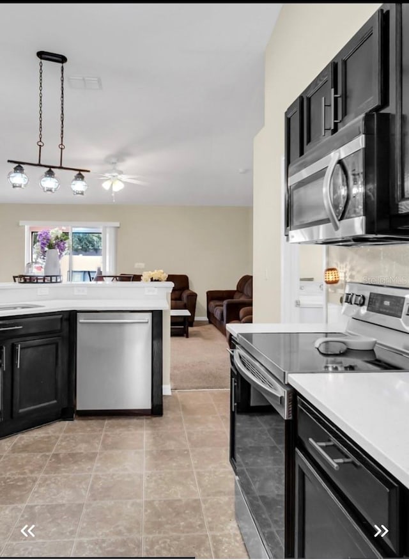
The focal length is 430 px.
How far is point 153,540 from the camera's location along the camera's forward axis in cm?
184

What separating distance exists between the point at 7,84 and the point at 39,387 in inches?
108

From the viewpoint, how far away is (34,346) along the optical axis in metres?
3.11

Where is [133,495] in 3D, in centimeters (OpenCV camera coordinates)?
(-36, 111, 222)

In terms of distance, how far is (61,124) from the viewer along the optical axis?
4.97 m

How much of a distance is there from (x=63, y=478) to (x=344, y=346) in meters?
1.76

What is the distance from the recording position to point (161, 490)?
89.8 inches

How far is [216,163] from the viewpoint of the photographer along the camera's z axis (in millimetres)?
6488

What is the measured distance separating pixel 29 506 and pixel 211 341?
15.3 ft

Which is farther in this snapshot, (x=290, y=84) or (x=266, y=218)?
(x=266, y=218)

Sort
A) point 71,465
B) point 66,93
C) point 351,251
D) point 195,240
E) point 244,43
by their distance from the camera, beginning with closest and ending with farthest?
1. point 351,251
2. point 71,465
3. point 244,43
4. point 66,93
5. point 195,240

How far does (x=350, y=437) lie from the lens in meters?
0.89

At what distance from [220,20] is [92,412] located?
9.91 feet

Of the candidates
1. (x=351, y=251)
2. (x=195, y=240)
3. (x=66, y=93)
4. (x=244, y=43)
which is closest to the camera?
(x=351, y=251)

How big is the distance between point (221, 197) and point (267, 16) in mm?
5423

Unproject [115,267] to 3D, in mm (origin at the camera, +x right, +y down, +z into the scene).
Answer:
(-1861, -260, 8992)

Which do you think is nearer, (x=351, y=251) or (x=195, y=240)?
(x=351, y=251)

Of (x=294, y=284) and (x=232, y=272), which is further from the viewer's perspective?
(x=232, y=272)

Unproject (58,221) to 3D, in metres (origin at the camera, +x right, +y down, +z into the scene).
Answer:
(-3.01, -1.20, 8.88)

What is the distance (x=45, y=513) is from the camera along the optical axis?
206 centimetres

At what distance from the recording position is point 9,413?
9.76ft

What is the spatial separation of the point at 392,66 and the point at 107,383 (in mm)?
2864

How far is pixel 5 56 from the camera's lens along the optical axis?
3.41 m
